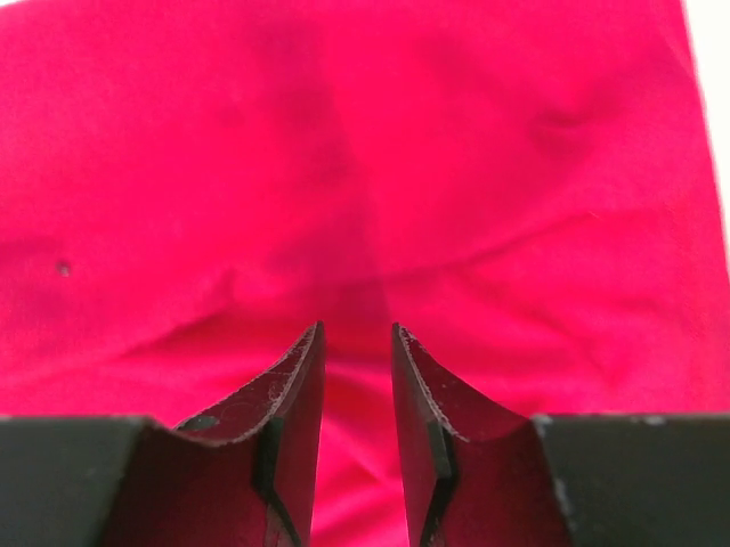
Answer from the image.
1. Estimate how far from the lens the spot at pixel <587, 260> is. Roughly is fine. Answer in a sentence.
The depth of the spot at pixel <587, 260> is 16 cm.
2. The spot at pixel <121, 382>: less than 10 cm from camera? Return a boolean.
False
3. depth of the spot at pixel <640, 381>
Roughly is fine. Answer in a sentence.
Measured from the camera, the spot at pixel <640, 381> is 17 cm away.
4. From the spot at pixel <421, 300>, how far is the spot at pixel <530, 90>? Roughly is fine. Answer in a sentence.
The actual distance between the spot at pixel <421, 300> and the spot at pixel <530, 90> is close to 8 cm.
5. depth from camera for the spot at pixel <368, 285>
Roughly is fine. Answer in a sentence.
The camera is separated from the spot at pixel <368, 285> by 16 cm.
6. So is the spot at pixel <530, 90> further from the camera than 28 cm, would you say? Return a boolean.
False
7. please estimate depth for the spot at pixel <421, 300>
Roughly is fine. Answer in a sentence.
The spot at pixel <421, 300> is at a depth of 16 cm.
